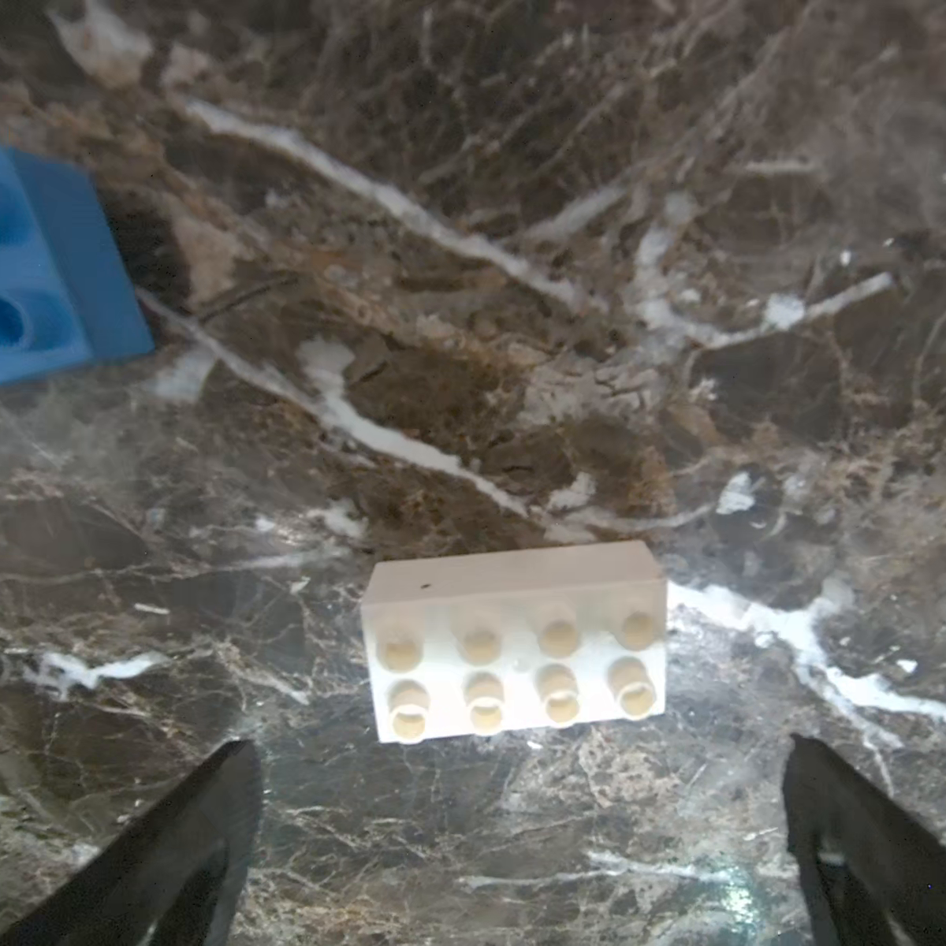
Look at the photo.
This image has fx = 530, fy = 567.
<question>What is the white lego brick's position relative to the fingertips, in the tool frame (centimetres)? Positive means right and down and forward.</question>
<answer>(-0.4, -1.0, +2.2)</answer>
